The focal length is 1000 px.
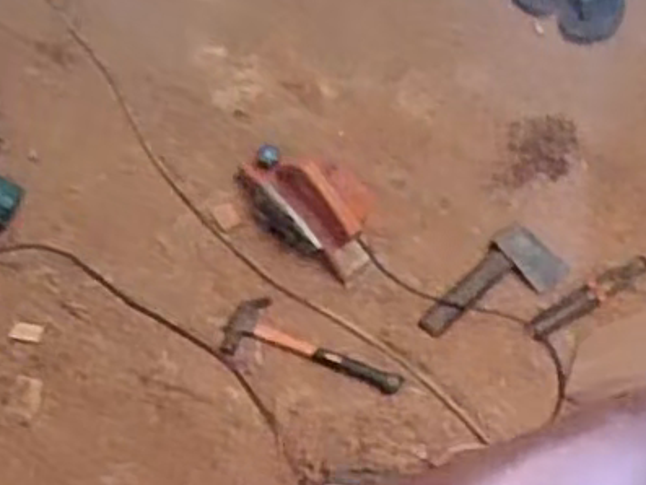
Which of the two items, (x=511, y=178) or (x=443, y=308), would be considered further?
(x=511, y=178)

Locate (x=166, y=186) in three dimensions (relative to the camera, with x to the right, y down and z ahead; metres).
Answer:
(-0.259, -0.093, 1.667)

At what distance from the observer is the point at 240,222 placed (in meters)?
1.624

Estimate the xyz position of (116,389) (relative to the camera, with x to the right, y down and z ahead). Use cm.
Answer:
(-30.4, 21.7, 148.2)

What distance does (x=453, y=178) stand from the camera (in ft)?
5.529

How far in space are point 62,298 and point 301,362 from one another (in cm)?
38.1

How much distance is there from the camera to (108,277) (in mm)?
1580

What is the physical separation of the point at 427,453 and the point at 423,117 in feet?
2.055

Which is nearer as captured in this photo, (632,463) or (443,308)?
(632,463)

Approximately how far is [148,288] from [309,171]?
31.1 centimetres

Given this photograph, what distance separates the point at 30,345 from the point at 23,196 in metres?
0.267

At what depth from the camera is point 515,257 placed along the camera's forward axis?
1582mm

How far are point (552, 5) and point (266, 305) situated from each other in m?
0.814

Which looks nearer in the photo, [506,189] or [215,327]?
[215,327]

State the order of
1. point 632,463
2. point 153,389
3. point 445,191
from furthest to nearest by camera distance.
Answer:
point 445,191, point 153,389, point 632,463

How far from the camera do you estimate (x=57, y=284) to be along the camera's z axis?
5.108ft

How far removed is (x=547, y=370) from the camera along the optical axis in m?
1.493

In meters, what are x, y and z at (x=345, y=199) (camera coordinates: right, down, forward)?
(0.036, -0.069, 1.587)

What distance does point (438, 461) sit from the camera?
4.616 ft

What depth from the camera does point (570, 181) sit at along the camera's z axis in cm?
172.7

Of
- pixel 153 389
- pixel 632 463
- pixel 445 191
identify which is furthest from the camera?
pixel 445 191

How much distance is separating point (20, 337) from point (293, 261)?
428mm

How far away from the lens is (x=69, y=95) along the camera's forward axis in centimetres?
175.5
